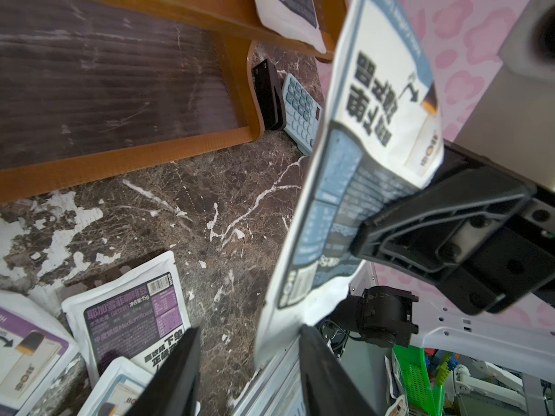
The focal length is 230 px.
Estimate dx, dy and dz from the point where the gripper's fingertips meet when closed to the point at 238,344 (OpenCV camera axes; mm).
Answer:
(-42, 118, 208)

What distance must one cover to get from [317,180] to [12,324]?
215 mm

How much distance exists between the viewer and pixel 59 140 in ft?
0.568

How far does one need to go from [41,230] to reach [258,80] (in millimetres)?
335

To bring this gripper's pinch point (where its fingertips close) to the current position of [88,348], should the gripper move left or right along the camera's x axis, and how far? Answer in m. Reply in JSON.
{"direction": "left", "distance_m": 0.144}

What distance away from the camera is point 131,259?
210mm

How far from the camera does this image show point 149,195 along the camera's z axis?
0.750 feet

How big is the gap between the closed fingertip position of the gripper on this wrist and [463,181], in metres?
0.124

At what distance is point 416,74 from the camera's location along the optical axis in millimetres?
88

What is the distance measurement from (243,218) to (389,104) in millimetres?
271

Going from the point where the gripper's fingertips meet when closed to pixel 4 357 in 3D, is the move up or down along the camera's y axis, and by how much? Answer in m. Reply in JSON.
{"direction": "down", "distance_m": 0.041}

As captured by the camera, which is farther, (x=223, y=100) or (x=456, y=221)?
(x=223, y=100)

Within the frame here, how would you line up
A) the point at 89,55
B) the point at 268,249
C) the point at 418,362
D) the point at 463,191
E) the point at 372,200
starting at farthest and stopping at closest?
the point at 418,362 > the point at 268,249 > the point at 89,55 > the point at 463,191 > the point at 372,200

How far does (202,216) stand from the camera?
0.910 feet

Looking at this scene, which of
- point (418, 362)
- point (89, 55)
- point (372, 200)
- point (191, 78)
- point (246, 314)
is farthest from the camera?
point (418, 362)

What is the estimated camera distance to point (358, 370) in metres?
0.579

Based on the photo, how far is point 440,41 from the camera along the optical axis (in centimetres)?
54.5

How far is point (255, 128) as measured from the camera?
329mm

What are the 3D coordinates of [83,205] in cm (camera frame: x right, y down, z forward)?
(-16.7, -0.2, 18.3)

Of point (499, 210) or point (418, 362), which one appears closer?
point (499, 210)

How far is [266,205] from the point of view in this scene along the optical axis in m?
0.379

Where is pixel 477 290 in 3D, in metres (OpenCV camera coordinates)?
(0.106, 0.042, 0.139)

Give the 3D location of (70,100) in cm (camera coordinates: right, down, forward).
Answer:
(-17.9, -8.8, 18.2)

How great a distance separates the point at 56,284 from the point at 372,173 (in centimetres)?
23.1

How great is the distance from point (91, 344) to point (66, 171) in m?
0.133

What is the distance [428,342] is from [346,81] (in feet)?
1.485

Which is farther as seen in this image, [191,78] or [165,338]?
[191,78]
